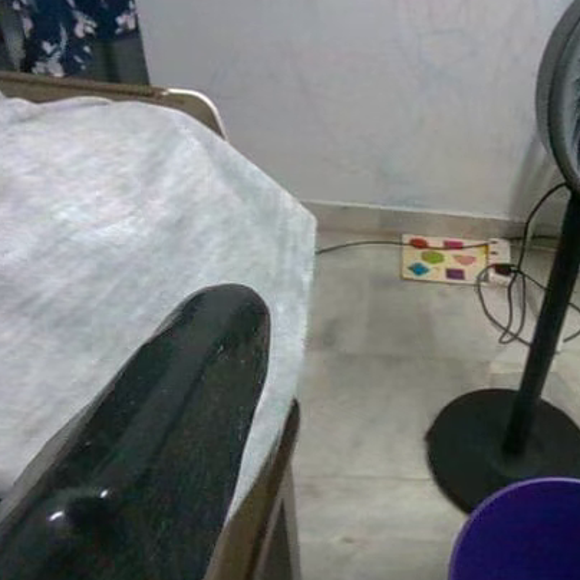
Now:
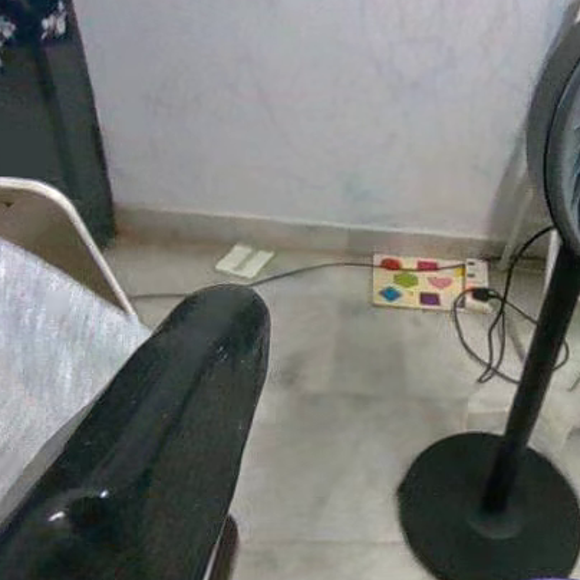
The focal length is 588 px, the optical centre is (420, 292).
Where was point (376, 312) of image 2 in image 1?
[406, 285]
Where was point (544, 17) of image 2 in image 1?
[561, 9]
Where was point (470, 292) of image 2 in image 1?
[493, 267]
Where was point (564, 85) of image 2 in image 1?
[563, 47]
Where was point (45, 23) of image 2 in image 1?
[118, 20]
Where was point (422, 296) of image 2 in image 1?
[448, 271]
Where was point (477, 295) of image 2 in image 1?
[499, 270]
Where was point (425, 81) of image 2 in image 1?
[451, 70]
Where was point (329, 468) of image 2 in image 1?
[364, 416]
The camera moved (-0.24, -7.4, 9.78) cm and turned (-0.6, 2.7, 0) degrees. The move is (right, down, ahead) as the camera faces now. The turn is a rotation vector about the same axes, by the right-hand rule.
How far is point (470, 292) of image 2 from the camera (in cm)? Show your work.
Match in image 1: (493, 267)
Lens distortion: small
Corrected for the turn = (493, 267) rotated by (0.6, -2.7, 0) degrees = (465, 261)
Shift in y = 261 - 292 = -31 px
Pixels from centre = 261 - 292 = -31 px
Depth = (focal length * move down - pixels from centre * move ahead) / shift = (588 * (-7.4) - (-31) * 9.78) / (-31) = (-4351.2 - (-303.18)) / (-31) = -4048.02 / (-31) = 130.6 cm
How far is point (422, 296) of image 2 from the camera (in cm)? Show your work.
Match in image 1: (448, 271)
Lens distortion: small
Corrected for the turn = (448, 271) rotated by (0.6, -2.7, 0) degrees = (420, 265)
Shift in y = 265 - 296 = -31 px
Pixels from centre = 265 - 292 = -27 px
Depth = (focal length * move down - pixels from centre * move ahead) / shift = (588 * (-7.4) - (-27) * 9.78) / (-31) = (-4351.2 - (-264.06)) / (-31) = -4087.14 / (-31) = 131.8 cm
